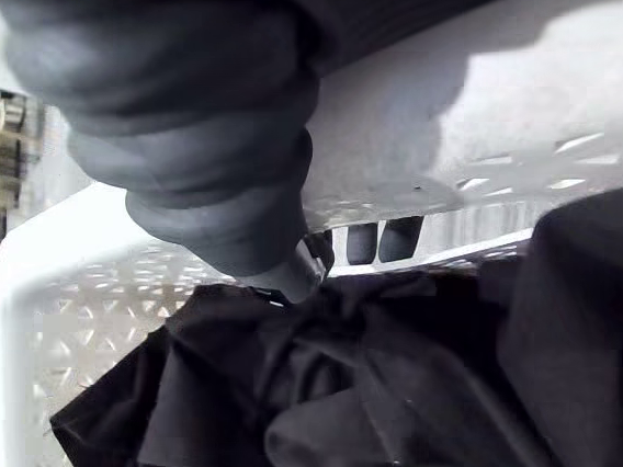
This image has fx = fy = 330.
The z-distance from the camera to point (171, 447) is 13.7 centimetres.
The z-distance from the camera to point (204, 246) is 6.4 centimetres.
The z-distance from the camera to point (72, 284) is 14.3 centimetres.
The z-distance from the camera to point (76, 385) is 16.6 centimetres.
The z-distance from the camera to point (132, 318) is 18.7 centimetres.
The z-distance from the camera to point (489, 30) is 5.2 centimetres.
